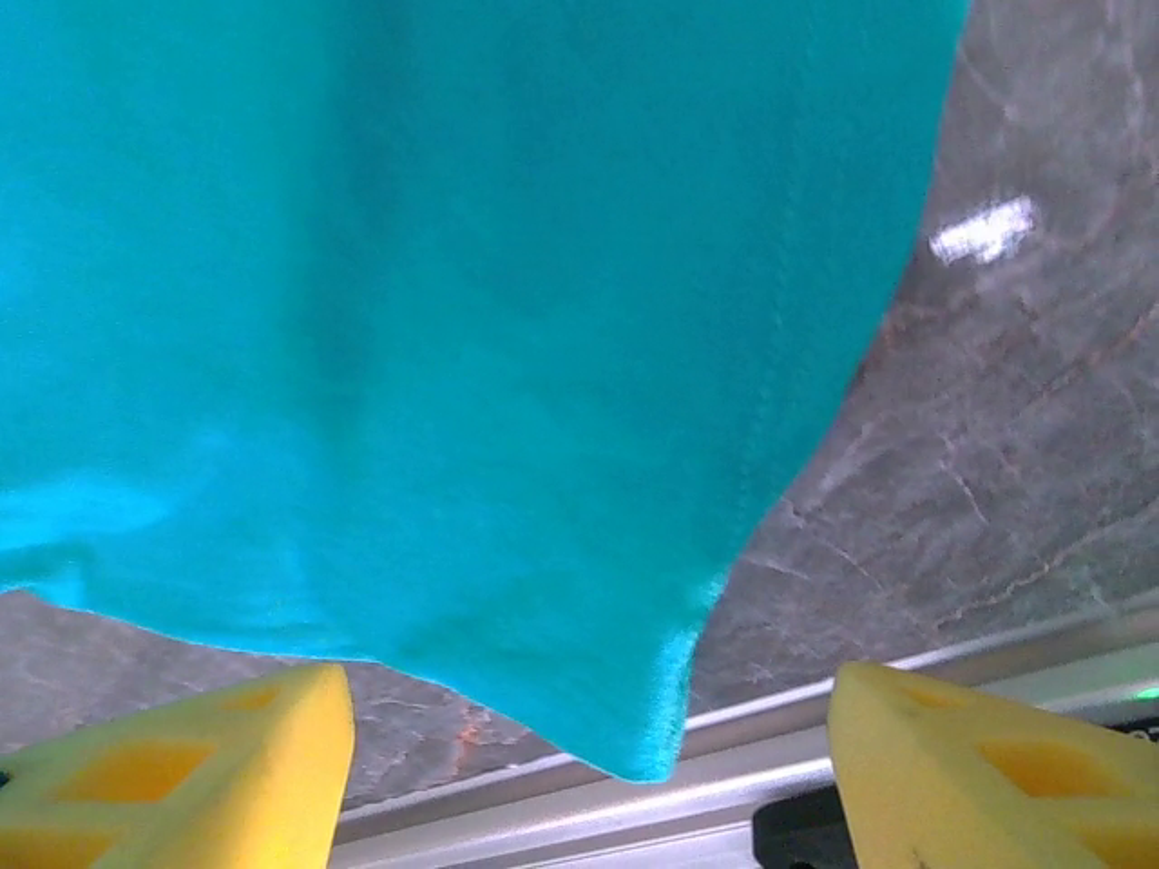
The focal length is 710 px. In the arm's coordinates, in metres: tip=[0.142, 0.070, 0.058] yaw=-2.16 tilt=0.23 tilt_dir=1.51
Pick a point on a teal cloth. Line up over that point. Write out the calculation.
Teal cloth: at (431, 324)
Where the gripper would land: (636, 494)
Error right in the picture ≈ -0.036 m
Error up in the picture ≈ 0.032 m
Picture right, in the arm's axes = (cos(yaw), sin(yaw)) = (cos(-2.16), sin(-2.16)) = (-0.556, -0.831)
Picture up, in the arm's axes = (-sin(yaw), cos(yaw)) = (0.831, -0.556)
Move = error right × picture right + error up × picture up = -0.036 × (-0.556, -0.831) + 0.032 × (0.831, -0.556) = (0.047, 0.012) m
Target = tip + move = (0.142, 0.070) + (0.047, 0.012) = (0.189, 0.082) m
Length of the move = √(0.047² + 0.012²) = 0.049 m
Lined up to begin with (within 0.02 m)? 0.049 ≥ 0.02, so no
